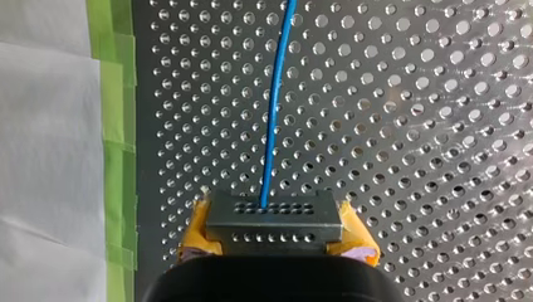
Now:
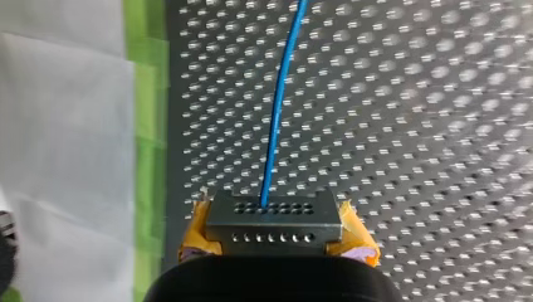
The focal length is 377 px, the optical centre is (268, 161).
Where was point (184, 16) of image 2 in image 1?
[154, 8]
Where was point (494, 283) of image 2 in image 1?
[490, 278]
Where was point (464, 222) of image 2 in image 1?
[456, 214]
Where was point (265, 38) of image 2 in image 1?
[241, 28]
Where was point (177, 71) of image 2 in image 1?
[147, 67]
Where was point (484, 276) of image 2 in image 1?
[479, 270]
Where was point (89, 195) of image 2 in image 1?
[55, 207]
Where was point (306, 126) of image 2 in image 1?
[287, 120]
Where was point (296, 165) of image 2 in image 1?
[278, 163]
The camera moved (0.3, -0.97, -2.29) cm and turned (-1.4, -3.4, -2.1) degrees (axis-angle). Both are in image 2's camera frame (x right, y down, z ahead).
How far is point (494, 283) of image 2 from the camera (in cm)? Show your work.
Match in image 1: (490, 278)
Lens distortion: small
Without the rotation = (490, 278) rotated by (1.4, 3.4, 2.1) degrees = (515, 281)
Shift in x = 515 - 494 = 21 px
Pixels from centre = 515 - 268 = 247 px
Depth = (focal length × move right - pixels from centre × move ahead) / shift = (377 × 0.3 - 247 × (-2.29)) / 21 = (113.1 - (-565.63)) / 21 = 678.73 / 21 = 32.3 cm
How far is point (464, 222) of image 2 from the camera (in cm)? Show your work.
Match in image 1: (456, 214)
Lens distortion: small
Without the rotation = (456, 214) rotated by (1.4, 3.4, 2.1) degrees = (482, 214)
Shift in x = 482 - 464 = 18 px
Pixels from centre = 482 - 268 = 214 px
Depth = (focal length × move right - pixels from centre × move ahead) / shift = (377 × 0.3 - 214 × (-2.29)) / 18 = (113.1 - (-490.06)) / 18 = 603.16 / 18 = 33.5 cm
